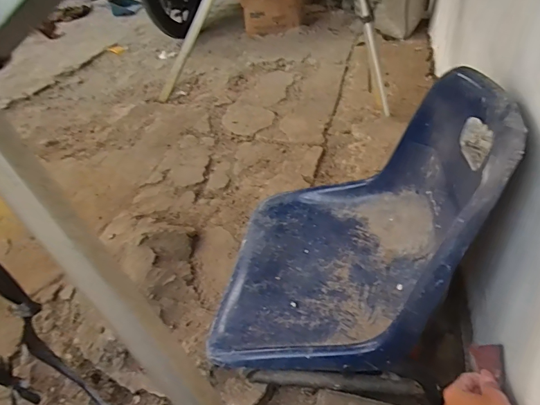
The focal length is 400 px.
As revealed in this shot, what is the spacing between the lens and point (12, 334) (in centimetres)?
88.8

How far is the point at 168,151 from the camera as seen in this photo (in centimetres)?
138.2

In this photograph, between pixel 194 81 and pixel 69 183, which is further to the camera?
pixel 194 81

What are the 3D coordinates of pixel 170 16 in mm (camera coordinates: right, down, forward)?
(-646, -1211, 2612)

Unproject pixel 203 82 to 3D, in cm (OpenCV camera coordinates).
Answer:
(-33.9, -61.2, 204.4)

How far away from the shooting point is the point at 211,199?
118.2cm

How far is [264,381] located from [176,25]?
256.2 centimetres

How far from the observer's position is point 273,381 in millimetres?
682

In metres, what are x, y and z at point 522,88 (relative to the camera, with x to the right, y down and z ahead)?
(0.368, -0.166, 0.588)

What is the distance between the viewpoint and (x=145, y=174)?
1280mm

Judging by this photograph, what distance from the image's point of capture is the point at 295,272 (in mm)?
820

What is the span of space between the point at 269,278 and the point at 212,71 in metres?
1.559

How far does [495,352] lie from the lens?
0.542m

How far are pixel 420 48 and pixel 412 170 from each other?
1364 millimetres

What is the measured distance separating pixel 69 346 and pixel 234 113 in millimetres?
1053

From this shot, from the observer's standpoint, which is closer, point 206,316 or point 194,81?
point 206,316

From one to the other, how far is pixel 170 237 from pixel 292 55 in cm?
144.5

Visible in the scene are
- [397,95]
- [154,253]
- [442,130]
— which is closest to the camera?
[442,130]

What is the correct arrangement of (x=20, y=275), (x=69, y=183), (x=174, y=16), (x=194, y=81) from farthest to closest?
(x=174, y=16), (x=194, y=81), (x=69, y=183), (x=20, y=275)

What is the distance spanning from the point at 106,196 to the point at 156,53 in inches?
60.12

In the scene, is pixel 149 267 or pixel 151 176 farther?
pixel 151 176

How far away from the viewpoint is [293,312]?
745 mm

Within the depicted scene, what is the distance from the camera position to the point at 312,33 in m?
2.287
